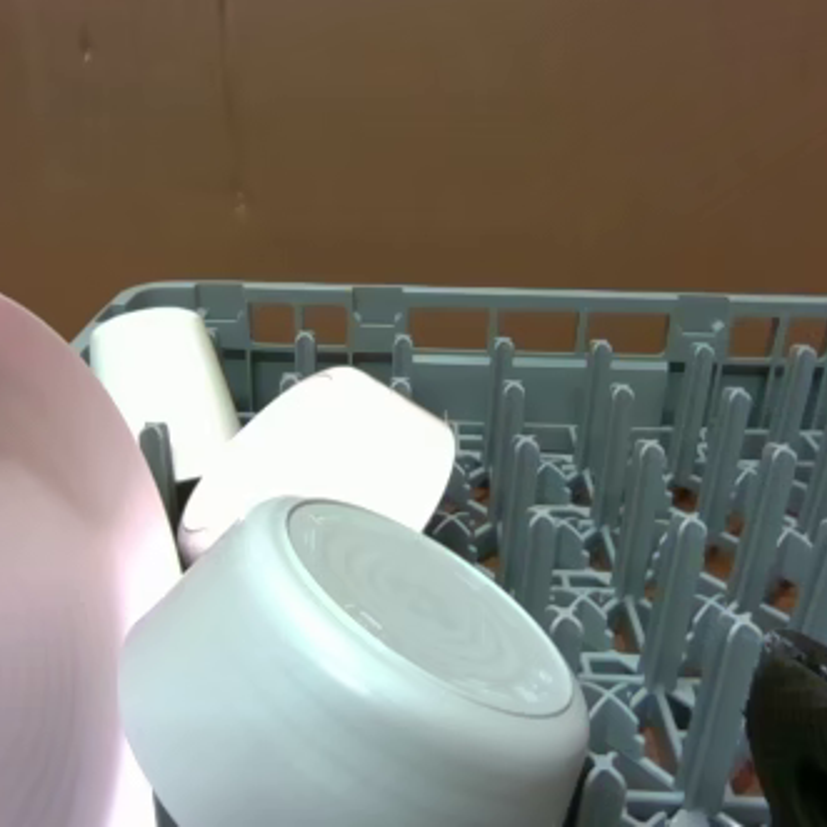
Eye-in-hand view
* **distance, fingertips to the cup at x=351, y=693:** 6.9cm
